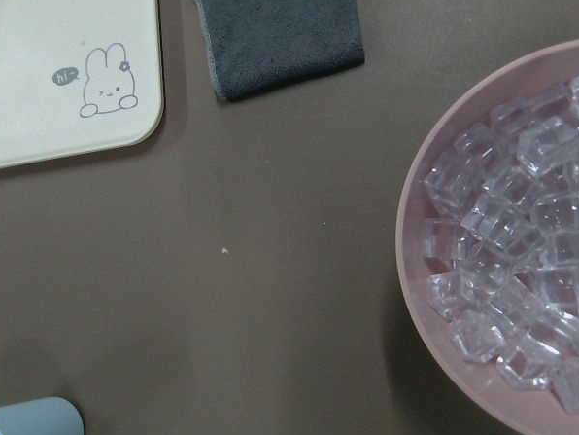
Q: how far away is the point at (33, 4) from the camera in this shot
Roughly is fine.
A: 0.44 m.
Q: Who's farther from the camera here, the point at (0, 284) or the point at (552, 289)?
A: The point at (0, 284).
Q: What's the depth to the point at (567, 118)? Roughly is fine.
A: 0.25 m.
